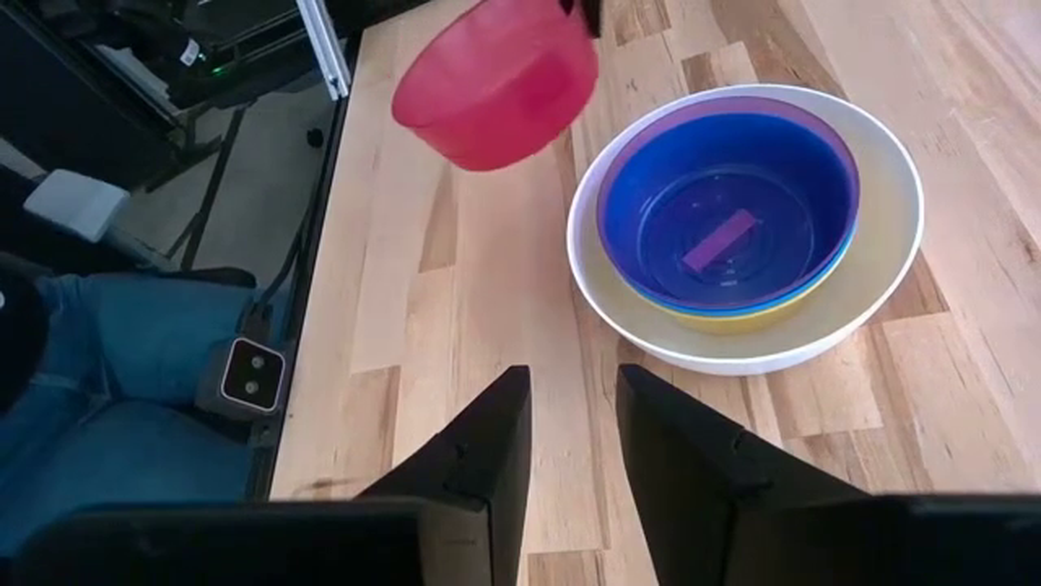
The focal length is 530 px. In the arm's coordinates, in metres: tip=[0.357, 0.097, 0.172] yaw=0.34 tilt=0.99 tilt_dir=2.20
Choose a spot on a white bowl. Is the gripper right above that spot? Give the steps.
White bowl: pixel (880, 244)
Going straight down, the gripper lands at: (708, 522)
Gap right in the picture ≈ 0.096 m
Gap up in the picture ≈ 0.093 m
Picture right, in the arm's axes = (cos(yaw), sin(yaw)) = (cos(0.34), sin(0.34)) = (0.943, 0.333)
Picture up, in the arm's axes = (-sin(yaw), cos(yaw)) = (-0.333, 0.943)
Move = gap right · picture right + gap up · picture up = 0.096 · (0.943, 0.333) + 0.093 · (-0.333, 0.943) = (0.060, 0.120) m
Goal = tip + move = (0.357, 0.097) + (0.060, 0.120) = (0.417, 0.217) m
Distance to move = √(0.060² + 0.120²) = 0.134 m
Lined up (within 0.02 m)? 0.134 ≥ 0.02, so no
